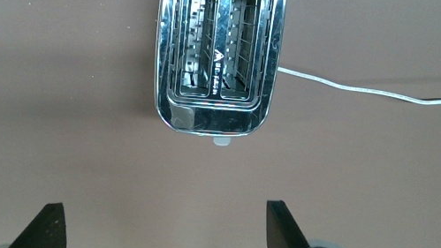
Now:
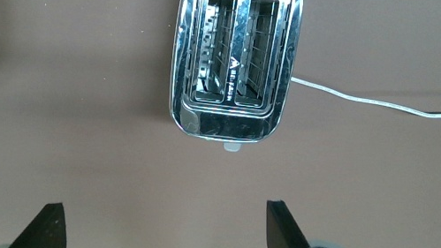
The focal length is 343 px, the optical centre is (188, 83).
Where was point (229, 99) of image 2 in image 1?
[214, 92]
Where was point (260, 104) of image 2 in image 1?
[247, 97]
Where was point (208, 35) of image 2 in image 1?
[193, 29]
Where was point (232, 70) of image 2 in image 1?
[217, 63]
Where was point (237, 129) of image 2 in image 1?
[224, 123]
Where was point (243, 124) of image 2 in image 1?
[230, 117]
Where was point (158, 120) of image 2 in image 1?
[146, 116]
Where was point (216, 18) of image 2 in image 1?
[201, 10]
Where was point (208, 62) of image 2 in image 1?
[194, 56]
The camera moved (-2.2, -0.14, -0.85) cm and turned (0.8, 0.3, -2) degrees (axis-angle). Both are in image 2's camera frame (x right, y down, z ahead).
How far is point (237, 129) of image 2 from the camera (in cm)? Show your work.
Match in image 1: (224, 123)
Lens distortion: small
Corrected for the turn = (224, 123) rotated by (-0.8, -0.3, 2) degrees = (221, 129)
Shift in x = 221 - 237 = -16 px
Pixels from centre = 221 - 188 = 33 px
Depth = (focal length * move right - pixels from centre * move ahead) / shift = (343 * (-2.2) - 33 * (-0.85)) / (-16) = (-754.6 - (-28.05)) / (-16) = -726.55 / (-16) = 45.4 cm
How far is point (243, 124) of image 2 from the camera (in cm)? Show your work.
Match in image 1: (230, 117)
Lens distortion: small
Corrected for the turn = (230, 117) rotated by (-0.8, -0.3, 2) degrees = (227, 123)
Shift in x = 227 - 243 = -16 px
Pixels from centre = 227 - 188 = 39 px
Depth = (focal length * move right - pixels from centre * move ahead) / shift = (343 * (-2.2) - 39 * (-0.85)) / (-16) = (-754.6 - (-33.15)) / (-16) = -721.45 / (-16) = 45.1 cm
